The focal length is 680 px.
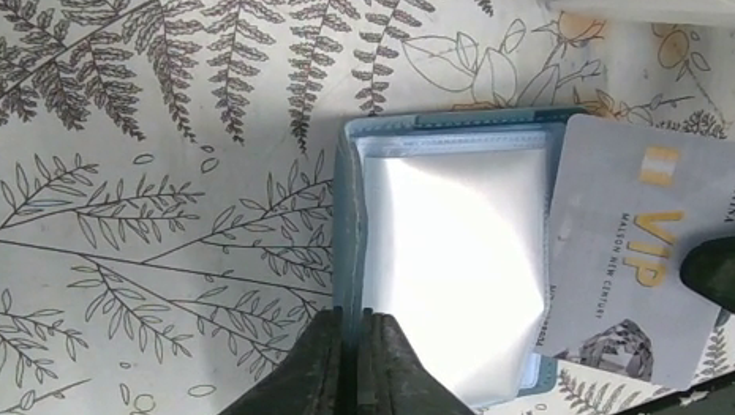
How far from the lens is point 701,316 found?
0.663 ft

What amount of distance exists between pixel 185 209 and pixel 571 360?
0.134 meters

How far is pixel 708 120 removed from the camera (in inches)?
9.49

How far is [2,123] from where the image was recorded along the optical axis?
16.2cm

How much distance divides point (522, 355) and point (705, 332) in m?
0.057

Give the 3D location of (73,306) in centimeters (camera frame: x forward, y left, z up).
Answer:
(17.9, 7.8, -2.7)

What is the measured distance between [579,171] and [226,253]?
0.103 metres

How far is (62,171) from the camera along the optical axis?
0.169 m

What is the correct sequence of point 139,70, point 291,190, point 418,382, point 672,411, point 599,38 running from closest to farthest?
point 418,382 → point 139,70 → point 291,190 → point 599,38 → point 672,411

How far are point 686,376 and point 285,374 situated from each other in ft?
0.529

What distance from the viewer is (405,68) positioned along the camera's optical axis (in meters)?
0.195

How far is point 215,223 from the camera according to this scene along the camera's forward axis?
18.7 centimetres

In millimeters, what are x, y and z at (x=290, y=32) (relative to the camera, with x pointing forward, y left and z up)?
(180, 20, 46)

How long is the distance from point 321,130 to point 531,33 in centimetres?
7.1

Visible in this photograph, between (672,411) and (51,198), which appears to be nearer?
(51,198)

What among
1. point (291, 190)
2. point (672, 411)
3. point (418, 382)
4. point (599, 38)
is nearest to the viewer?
point (418, 382)

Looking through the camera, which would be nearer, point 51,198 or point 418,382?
point 418,382

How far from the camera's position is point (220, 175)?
184mm

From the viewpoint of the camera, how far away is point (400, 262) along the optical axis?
195mm

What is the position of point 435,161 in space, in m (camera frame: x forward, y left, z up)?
(0.189, -0.019, 0.012)

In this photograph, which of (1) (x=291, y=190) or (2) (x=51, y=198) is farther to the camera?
(1) (x=291, y=190)

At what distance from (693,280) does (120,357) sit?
16.3 cm

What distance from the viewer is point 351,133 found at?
0.188 metres
